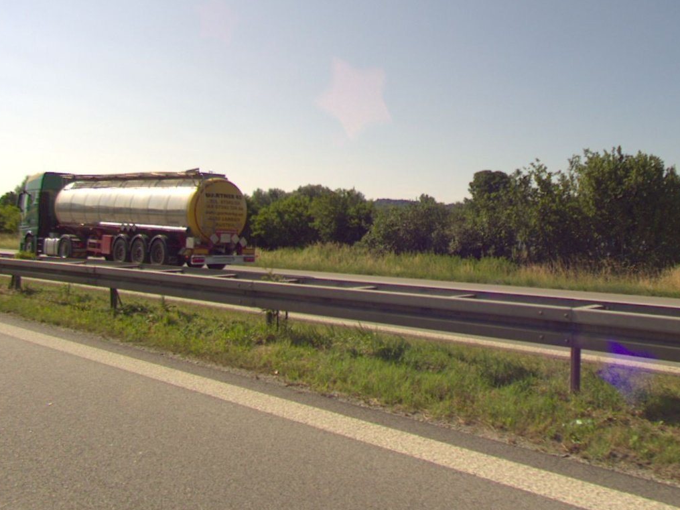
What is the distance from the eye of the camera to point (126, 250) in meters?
25.7

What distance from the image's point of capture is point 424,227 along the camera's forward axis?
110ft

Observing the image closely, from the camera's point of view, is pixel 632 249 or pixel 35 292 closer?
pixel 35 292

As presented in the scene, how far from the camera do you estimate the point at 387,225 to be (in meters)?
34.7

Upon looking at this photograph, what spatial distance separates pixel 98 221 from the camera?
2653 cm

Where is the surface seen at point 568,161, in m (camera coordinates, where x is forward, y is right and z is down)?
(27.82, 9.85, -3.90)

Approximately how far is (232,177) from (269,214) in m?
1.66

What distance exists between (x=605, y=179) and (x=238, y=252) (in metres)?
14.8

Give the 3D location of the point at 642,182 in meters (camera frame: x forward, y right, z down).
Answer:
(25.09, 11.90, -2.73)

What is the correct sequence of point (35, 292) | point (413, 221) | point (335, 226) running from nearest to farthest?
point (35, 292), point (413, 221), point (335, 226)

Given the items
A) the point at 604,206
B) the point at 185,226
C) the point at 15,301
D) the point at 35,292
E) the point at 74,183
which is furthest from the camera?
the point at 74,183

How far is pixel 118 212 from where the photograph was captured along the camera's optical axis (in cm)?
2571

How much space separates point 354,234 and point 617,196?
17.1 m

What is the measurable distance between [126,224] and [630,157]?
19.6m

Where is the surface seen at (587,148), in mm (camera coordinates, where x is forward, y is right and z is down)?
(28081, 10834, -4498)

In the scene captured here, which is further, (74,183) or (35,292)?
(74,183)

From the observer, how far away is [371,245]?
37.3 metres

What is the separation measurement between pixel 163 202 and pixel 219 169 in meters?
3.14

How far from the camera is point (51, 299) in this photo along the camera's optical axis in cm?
1250

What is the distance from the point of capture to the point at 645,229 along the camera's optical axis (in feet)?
81.3

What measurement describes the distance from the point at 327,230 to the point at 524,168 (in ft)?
46.3

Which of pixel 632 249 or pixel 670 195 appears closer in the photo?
pixel 670 195

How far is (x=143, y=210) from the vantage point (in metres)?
24.3
